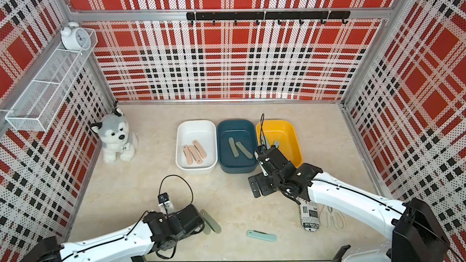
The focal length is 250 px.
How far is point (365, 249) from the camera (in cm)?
58.0
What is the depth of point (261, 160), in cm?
66.7
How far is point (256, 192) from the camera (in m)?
0.774
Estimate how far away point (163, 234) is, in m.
0.575
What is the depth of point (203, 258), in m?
0.790
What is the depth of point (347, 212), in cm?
51.8
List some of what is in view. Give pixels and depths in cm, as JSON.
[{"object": "olive knife", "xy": [231, 141], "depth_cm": 107.6}, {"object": "olive knife", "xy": [249, 155], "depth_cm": 103.2}]
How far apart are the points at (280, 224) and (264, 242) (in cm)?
9.0
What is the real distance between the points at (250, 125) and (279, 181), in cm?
43.4
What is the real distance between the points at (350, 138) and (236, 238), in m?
0.676
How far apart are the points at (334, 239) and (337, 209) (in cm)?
38.7
